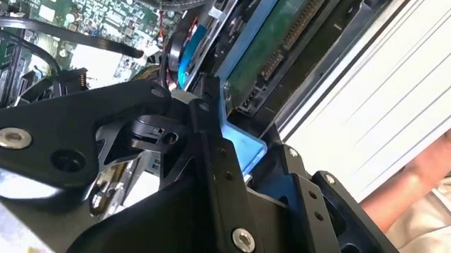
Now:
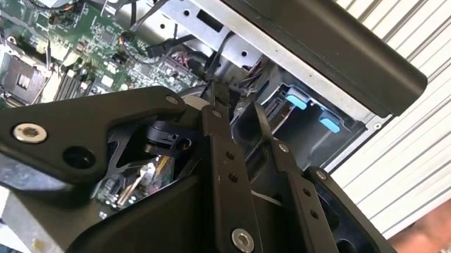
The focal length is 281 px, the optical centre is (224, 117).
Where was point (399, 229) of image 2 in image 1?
[398, 168]
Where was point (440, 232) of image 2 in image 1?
[431, 171]
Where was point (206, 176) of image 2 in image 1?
on the gripper
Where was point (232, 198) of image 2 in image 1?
on the gripper
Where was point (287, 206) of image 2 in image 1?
on the gripper
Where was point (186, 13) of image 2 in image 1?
out of view
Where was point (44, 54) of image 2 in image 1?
out of view
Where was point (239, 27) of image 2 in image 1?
out of view
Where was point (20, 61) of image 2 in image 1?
out of view
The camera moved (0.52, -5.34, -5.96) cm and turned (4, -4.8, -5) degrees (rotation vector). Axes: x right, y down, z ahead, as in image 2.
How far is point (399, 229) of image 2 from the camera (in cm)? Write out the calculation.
Match in image 1: (398, 168)
Lens distortion: small
With the camera's turn undone = (398, 168) rotated by (-4, 4.8, 5) degrees = (429, 210)
Parallax in x = 429 − 399 = 30 px
Pixels from centre = 429 − 224 = 205 px
Depth = (focal length × move right − pixels from centre × move ahead) ÷ parallax = (281 × 0.52 − 205 × (-5.96)) ÷ 30 = (146.12 − (-1221.8)) ÷ 30 = 1367.92 ÷ 30 = 45.6 cm
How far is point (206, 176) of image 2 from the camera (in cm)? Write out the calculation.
Match in image 1: it moves with the camera, so can't triangulate
Estimated depth ≈ 8.2 cm
